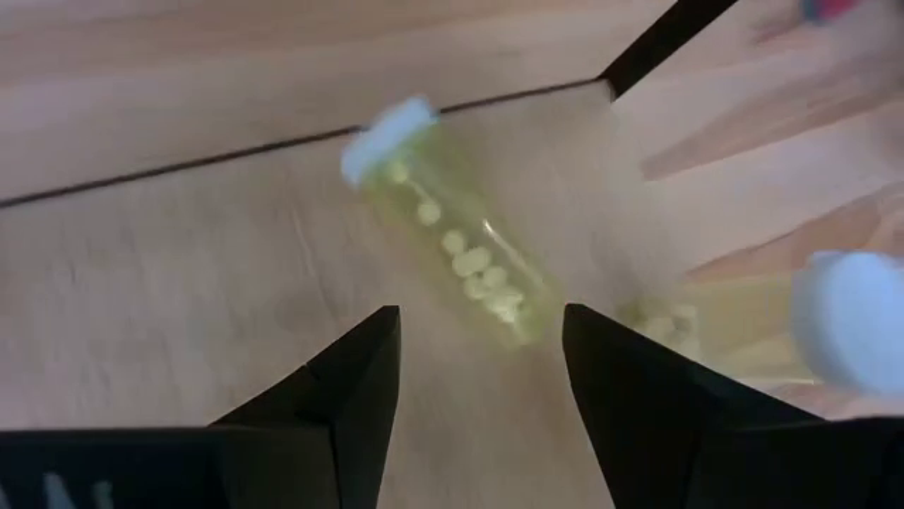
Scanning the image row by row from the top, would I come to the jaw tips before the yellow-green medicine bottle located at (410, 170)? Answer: no
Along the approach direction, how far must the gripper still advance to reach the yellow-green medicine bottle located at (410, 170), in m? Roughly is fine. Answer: roughly 0.03 m
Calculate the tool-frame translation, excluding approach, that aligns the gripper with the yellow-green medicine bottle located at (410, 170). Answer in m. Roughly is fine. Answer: left 0.02 m; up 0.03 m
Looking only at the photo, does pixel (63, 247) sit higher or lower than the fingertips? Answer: higher
